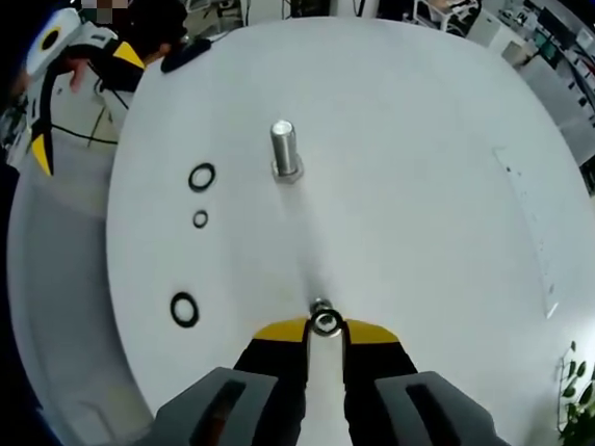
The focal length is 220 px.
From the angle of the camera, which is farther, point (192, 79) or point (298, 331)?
point (192, 79)

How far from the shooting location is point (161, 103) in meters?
0.267

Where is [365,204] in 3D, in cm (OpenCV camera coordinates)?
(6.6, -1.8, 20.6)

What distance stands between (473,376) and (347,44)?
54.2cm

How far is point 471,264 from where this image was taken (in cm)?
18.2

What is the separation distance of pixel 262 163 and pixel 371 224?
12.6cm

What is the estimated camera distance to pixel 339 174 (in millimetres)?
216

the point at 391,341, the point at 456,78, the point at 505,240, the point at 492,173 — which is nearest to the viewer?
the point at 391,341

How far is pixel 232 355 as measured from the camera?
0.556 feet

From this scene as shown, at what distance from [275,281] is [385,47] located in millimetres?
444

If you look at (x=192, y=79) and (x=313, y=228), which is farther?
(x=192, y=79)

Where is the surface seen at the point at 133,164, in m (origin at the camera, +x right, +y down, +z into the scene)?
(-0.227, -0.079, 0.234)

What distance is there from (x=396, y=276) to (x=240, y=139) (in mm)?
218

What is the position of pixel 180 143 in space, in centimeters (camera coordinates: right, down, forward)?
(-14.9, -9.8, 23.7)

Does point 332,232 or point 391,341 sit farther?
point 332,232

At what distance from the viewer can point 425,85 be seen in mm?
264

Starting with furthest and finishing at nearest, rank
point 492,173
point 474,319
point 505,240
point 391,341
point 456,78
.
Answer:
point 456,78, point 492,173, point 505,240, point 474,319, point 391,341

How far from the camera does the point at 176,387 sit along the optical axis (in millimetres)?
157

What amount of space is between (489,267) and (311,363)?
222 millimetres

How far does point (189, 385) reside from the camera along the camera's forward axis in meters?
0.159

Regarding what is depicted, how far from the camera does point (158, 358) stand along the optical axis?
167mm

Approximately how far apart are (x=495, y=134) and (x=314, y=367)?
43.2cm

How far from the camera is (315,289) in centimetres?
18.5
